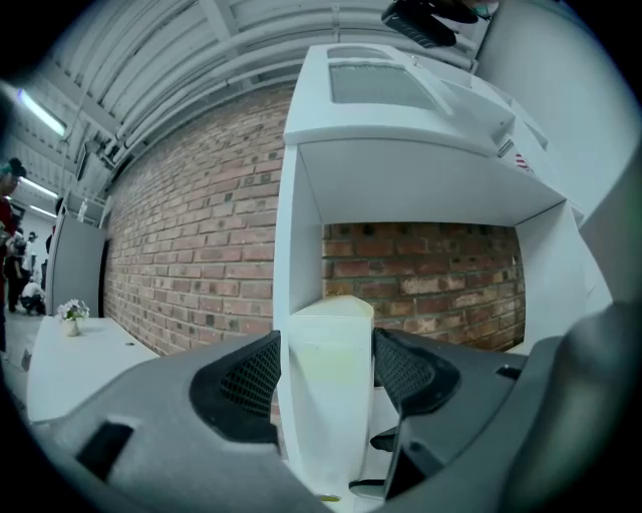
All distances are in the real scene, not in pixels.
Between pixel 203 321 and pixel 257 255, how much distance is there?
32.4 centimetres

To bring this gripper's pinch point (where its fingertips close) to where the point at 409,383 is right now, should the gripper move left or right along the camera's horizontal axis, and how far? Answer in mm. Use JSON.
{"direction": "right", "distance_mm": 31}

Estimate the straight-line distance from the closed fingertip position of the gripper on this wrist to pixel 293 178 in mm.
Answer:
146

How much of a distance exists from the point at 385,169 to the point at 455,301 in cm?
44.3

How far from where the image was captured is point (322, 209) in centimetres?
31.5

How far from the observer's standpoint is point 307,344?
3.34 inches

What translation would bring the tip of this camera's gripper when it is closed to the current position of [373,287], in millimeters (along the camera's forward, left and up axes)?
(298, -128, -36)

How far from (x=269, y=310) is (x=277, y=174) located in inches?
18.80

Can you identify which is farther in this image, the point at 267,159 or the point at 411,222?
the point at 267,159

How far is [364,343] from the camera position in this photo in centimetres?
8.0

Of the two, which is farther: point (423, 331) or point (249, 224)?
point (249, 224)

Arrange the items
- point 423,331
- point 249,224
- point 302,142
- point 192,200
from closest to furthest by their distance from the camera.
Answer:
point 302,142 → point 423,331 → point 249,224 → point 192,200

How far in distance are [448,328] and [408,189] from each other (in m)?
0.42

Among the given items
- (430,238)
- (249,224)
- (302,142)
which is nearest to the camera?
(302,142)

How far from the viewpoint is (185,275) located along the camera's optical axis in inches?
19.03

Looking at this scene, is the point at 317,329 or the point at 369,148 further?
the point at 369,148

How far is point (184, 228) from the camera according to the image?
1.738ft

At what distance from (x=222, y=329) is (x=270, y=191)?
50.7 centimetres

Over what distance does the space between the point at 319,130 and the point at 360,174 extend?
92 millimetres

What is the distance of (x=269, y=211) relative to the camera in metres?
0.49

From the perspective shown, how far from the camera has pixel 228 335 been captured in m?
0.42

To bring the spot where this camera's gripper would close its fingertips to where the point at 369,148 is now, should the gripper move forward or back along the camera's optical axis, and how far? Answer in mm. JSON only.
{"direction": "forward", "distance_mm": 52}

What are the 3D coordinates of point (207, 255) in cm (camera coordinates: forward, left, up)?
(48.7, 43.6, -0.4)

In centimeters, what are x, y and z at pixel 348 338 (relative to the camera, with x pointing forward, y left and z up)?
(8.2, -1.4, -4.9)

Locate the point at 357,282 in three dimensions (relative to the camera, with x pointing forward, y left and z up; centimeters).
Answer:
(41.6, -9.2, -7.6)

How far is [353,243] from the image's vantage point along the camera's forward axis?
17.21 inches

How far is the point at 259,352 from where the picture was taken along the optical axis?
0.206 feet
